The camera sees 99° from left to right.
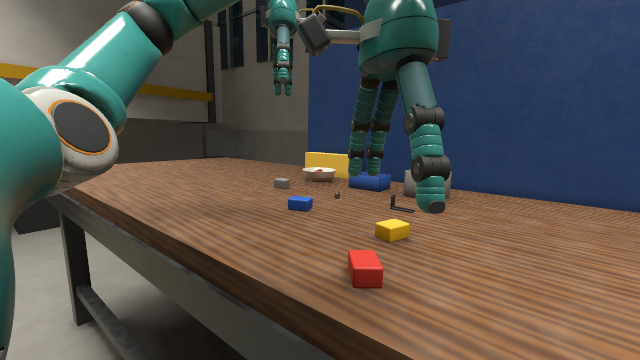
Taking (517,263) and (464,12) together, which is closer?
(517,263)

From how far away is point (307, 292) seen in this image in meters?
0.361

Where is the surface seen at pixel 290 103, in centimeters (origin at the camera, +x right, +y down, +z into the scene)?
(-48.5, -125.7, 446.6)

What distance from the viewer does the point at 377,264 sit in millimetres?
376

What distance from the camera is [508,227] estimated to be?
64.3cm

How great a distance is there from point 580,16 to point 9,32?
13.339ft

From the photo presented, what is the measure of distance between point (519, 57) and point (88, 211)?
1.502m

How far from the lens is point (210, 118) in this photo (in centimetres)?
407.8

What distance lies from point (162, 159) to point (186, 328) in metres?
3.634

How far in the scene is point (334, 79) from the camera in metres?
1.369

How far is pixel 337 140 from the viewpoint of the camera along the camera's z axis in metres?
1.402

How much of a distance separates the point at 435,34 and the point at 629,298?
45.6cm

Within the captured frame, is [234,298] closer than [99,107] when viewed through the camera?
No

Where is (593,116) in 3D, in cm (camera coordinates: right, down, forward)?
(83.8, -19.5, 83.3)

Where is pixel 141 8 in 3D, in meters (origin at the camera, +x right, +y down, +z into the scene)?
(-0.316, -0.304, 0.482)

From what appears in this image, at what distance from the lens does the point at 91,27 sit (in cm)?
292.1

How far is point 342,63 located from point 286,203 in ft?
2.784

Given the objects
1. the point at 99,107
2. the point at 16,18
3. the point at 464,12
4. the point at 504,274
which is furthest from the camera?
the point at 16,18

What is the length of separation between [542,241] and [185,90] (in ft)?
13.593

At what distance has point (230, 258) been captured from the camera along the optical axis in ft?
1.487

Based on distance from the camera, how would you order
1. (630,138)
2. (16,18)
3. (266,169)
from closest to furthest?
(630,138) < (266,169) < (16,18)

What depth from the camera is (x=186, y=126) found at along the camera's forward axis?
4651mm
